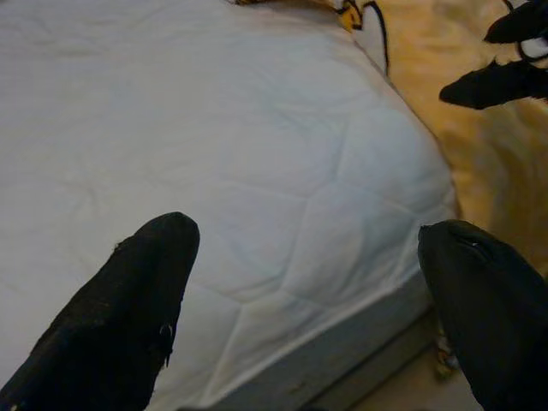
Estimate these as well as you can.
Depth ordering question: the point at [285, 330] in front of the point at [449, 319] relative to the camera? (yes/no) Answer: no
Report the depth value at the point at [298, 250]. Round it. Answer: approx. 32 cm
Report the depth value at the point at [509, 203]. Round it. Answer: approx. 37 cm
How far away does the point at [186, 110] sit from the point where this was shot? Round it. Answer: approx. 44 cm
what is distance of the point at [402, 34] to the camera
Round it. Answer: approx. 37 cm
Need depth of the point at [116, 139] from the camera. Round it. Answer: approx. 43 cm
